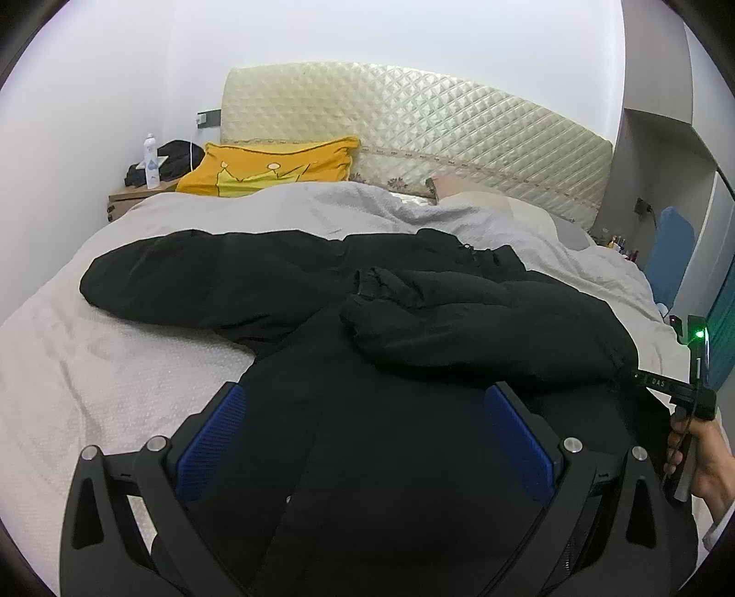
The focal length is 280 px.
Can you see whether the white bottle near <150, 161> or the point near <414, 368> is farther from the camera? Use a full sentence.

Of the white bottle near <150, 161> and the point near <414, 368>, the one farther from the camera is the white bottle.

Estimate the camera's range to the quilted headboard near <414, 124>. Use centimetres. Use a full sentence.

Measured from the camera, the quilted headboard near <414, 124> is 86.9 cm away.

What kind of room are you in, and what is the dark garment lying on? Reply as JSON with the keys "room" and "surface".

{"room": "bedroom", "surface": "bed"}

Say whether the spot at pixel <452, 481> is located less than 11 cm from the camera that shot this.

no

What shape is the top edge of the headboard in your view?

A gently curved arch

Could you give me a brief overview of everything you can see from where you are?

A black garment is spread out across a bed with a pale cover, with pillows and a padded headboard behind it. A bottle and something dark sit on a bedside table to the left, and grey cabinetry stands on the right. At the right edge, a person's hand is holding a black device with a green light, and my own gripper fingers are in the foreground.

